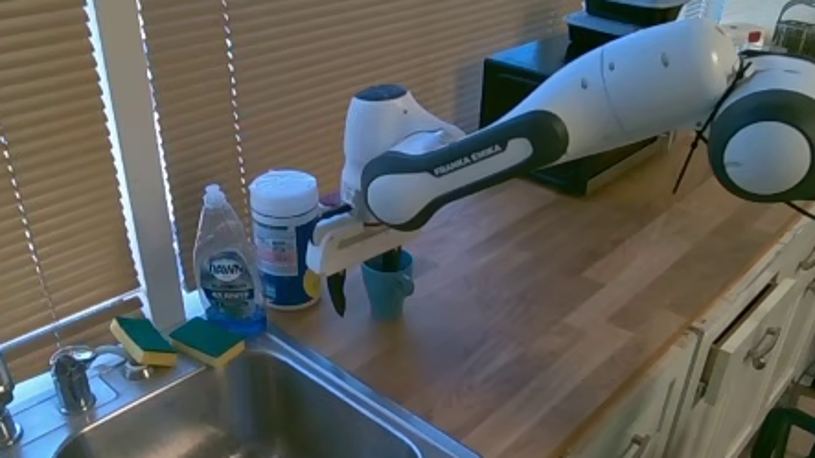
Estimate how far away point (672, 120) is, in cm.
74.4
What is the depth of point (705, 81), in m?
0.705
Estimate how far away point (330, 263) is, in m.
1.029
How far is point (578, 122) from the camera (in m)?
0.770
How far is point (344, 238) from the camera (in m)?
1.026
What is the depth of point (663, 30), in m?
0.731
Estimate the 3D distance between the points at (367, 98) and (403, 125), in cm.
5.8
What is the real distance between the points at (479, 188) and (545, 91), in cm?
12.5
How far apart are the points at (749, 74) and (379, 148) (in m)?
0.424
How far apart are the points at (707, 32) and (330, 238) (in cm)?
50.9
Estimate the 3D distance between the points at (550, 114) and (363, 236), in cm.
35.8
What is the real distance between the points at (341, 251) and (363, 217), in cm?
5.7
